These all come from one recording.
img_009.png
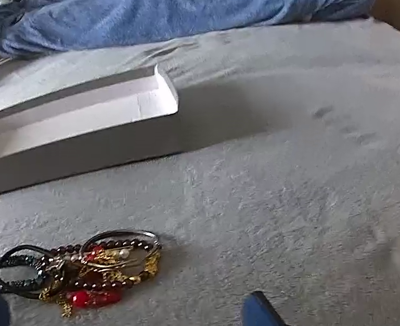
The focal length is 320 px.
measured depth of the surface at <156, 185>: 24.4 cm.
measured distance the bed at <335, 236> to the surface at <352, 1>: 86.6 cm.
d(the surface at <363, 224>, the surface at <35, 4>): 135.2 cm.
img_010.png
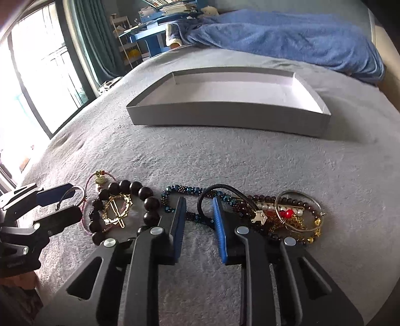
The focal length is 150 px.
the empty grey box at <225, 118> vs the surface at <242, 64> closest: The empty grey box at <225, 118>.
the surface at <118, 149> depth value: 20.7 cm.
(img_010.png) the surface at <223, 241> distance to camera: 7.1 cm.
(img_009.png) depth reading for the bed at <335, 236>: 17.8 cm.
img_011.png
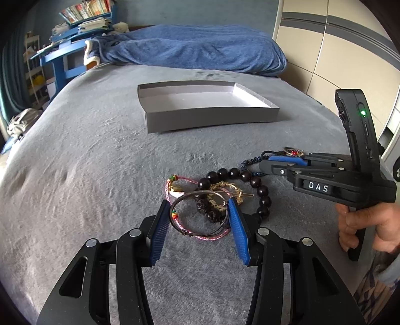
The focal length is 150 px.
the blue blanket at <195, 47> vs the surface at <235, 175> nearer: The surface at <235, 175>.
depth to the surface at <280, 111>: 39.0 cm.
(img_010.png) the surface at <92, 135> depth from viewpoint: 26.6 cm.
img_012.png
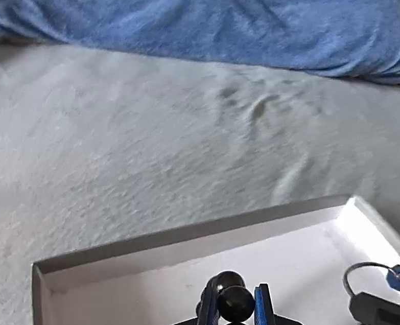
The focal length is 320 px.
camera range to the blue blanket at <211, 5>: 68.8 cm.
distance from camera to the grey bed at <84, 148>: 34.2 cm.
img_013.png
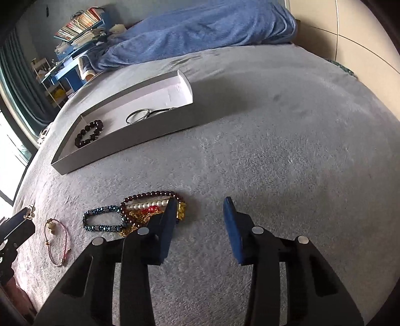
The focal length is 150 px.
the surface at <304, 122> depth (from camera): 18.3 cm.
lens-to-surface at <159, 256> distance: 6.1 cm.
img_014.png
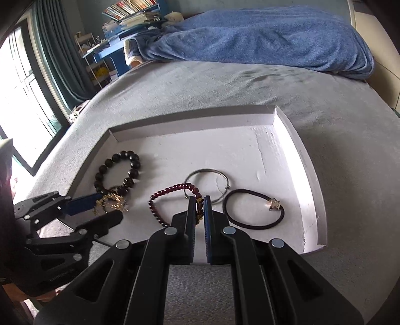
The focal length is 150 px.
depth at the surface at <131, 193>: 18.0 cm.
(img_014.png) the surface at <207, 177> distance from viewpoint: 17.5 cm.
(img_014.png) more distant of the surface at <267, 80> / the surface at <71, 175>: The surface at <267, 80>.
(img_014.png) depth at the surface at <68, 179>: 23.0 cm.
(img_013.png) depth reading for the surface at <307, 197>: 12.1 cm.
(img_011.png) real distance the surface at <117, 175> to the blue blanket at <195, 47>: 93.7 cm.
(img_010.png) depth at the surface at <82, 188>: 16.0 cm.
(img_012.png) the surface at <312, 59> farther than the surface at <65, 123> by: 35.5 cm.
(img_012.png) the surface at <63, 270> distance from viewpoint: 18.9 cm.
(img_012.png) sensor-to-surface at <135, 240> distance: 20.6 cm.
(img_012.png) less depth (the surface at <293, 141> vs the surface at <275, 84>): The surface at <293, 141>.
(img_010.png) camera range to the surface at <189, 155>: 17.1 cm.
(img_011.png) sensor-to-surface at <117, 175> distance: 16.8 cm.
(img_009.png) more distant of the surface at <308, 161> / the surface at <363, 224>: The surface at <308, 161>.
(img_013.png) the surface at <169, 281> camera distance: 10.1 cm.
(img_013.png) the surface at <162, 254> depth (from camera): 6.5 cm.
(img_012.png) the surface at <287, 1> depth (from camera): 76.2 cm.
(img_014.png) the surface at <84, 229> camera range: 9.5 cm.
